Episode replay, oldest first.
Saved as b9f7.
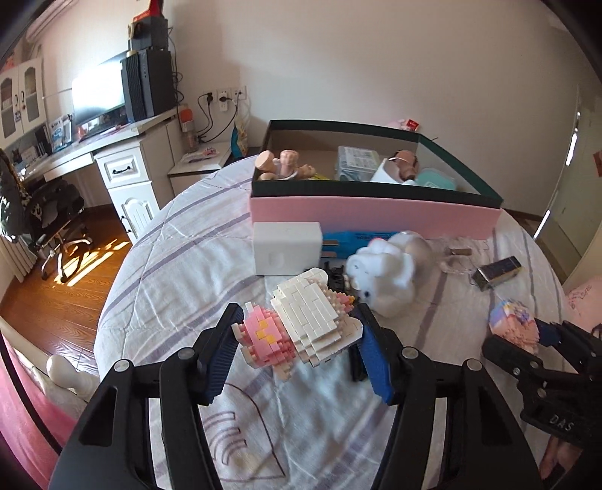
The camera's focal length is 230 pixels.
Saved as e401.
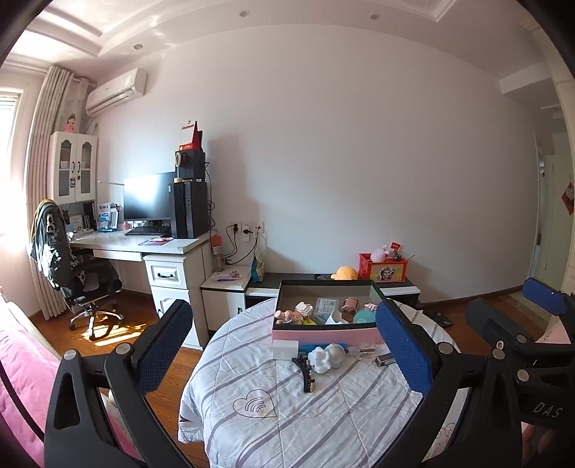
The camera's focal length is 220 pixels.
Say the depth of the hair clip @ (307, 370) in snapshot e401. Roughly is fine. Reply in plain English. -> The distance between the lens and the hair clip @ (307, 370) in snapshot e401 is 34 centimetres.
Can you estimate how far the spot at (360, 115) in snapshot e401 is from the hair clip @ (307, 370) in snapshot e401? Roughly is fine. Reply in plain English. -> The real-world distance between the hair clip @ (307, 370) in snapshot e401 and the spot at (360, 115) in snapshot e401 is approximately 170 centimetres.
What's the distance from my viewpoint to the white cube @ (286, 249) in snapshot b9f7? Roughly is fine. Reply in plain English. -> As far as I can tell, the white cube @ (286, 249) in snapshot b9f7 is 16 centimetres from the camera.
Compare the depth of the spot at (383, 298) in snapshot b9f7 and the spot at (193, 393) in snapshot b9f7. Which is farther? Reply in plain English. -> Comparing the spot at (193, 393) in snapshot b9f7 and the spot at (383, 298) in snapshot b9f7, the more distant object is the spot at (383, 298) in snapshot b9f7.
